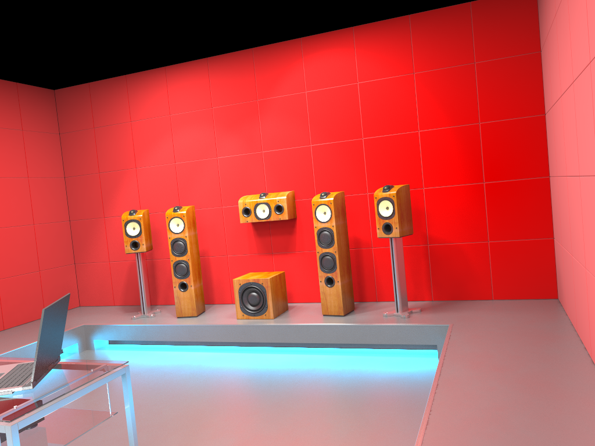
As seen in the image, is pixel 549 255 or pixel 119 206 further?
pixel 119 206

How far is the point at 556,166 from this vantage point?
3663mm

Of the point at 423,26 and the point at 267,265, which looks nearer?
the point at 423,26

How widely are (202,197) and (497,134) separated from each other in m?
2.86

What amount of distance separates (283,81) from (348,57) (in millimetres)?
661

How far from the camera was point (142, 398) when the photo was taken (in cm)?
356

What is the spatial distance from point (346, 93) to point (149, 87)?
214cm

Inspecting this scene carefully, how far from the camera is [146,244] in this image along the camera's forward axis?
197 inches

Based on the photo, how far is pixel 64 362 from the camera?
215cm

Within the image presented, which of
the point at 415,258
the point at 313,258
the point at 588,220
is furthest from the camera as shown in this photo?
the point at 313,258

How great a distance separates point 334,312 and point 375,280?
0.61 meters

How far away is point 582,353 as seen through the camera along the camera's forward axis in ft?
9.56

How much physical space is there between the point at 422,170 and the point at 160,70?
2.88m

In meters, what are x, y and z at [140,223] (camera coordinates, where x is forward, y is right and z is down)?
(4.96, -1.51, 0.00)

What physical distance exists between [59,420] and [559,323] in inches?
122

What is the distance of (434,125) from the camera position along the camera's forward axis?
443 cm

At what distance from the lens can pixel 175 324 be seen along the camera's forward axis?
460 centimetres

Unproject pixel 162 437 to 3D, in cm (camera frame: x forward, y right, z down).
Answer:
(292, -76, 122)

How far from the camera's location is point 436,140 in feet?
14.6

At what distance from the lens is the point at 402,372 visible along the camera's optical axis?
3578mm

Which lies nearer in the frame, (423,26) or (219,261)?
(423,26)

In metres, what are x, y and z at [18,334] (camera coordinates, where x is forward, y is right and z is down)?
(4.79, -2.60, 1.04)

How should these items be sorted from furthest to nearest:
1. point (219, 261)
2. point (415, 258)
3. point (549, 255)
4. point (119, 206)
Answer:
point (119, 206) > point (219, 261) > point (415, 258) > point (549, 255)
